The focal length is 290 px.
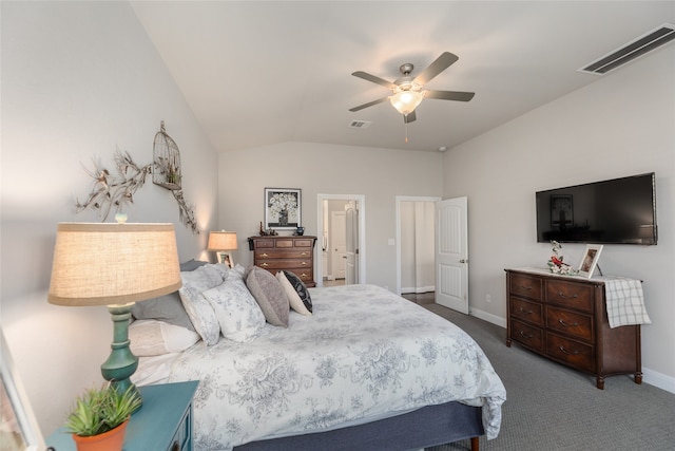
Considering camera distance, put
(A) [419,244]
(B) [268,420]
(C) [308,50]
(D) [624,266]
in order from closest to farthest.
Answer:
(B) [268,420]
(C) [308,50]
(D) [624,266]
(A) [419,244]

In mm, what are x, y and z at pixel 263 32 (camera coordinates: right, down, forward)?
(-516, -1339, 2020)

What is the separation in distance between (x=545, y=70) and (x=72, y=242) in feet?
12.0

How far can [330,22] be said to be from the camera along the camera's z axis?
6.59 ft

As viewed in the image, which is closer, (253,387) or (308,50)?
(253,387)

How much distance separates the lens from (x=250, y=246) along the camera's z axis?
458 cm

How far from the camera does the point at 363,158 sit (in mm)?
5230

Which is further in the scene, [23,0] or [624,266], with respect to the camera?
[624,266]

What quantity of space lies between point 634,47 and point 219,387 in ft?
12.7

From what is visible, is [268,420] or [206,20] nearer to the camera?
[268,420]

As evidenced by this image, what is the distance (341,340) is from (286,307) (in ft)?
1.70

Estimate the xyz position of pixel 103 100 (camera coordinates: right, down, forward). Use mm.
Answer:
(-1160, -618, 1445)

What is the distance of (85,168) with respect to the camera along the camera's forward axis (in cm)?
130

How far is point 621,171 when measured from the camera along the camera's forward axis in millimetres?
2818

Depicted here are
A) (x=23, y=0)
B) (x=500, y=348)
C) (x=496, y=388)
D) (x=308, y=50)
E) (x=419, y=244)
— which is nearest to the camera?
(x=23, y=0)

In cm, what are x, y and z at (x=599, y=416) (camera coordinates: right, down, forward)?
(195, 142, 217)

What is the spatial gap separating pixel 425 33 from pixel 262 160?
3.25m

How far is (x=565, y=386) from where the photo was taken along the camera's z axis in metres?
2.59

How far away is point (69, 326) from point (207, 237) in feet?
8.85

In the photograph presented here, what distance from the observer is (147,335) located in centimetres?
150

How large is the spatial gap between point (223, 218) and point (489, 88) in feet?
13.2

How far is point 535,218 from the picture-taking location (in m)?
3.68

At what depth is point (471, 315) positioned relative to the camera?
468 cm
